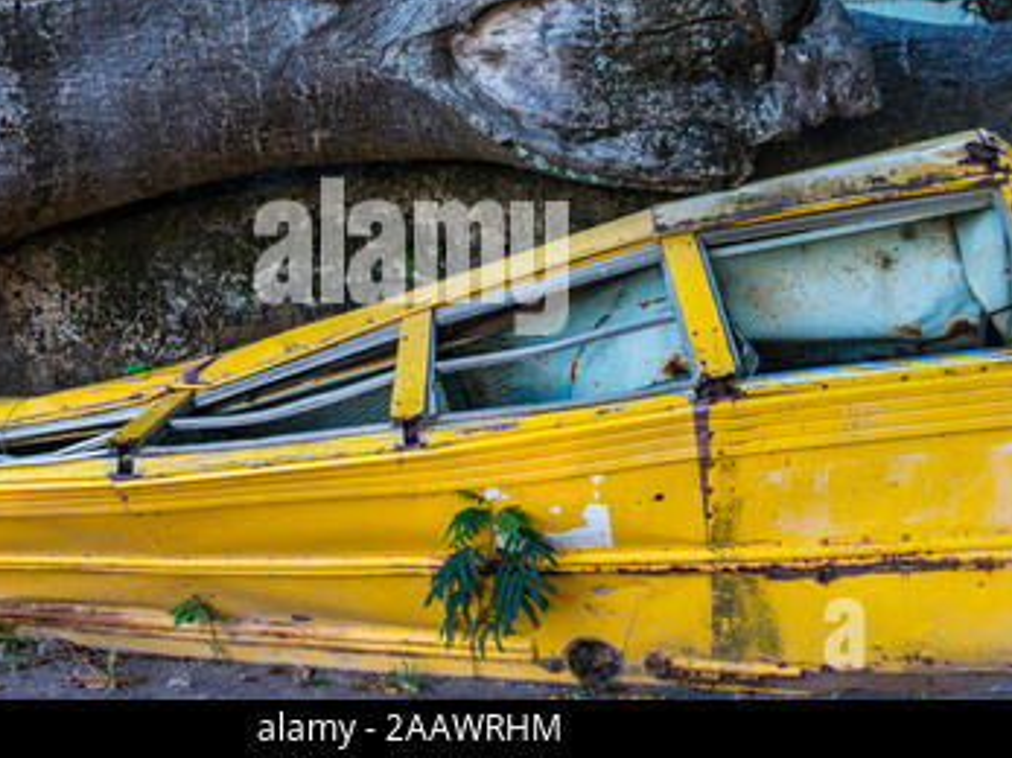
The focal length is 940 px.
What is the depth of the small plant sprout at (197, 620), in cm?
276.5
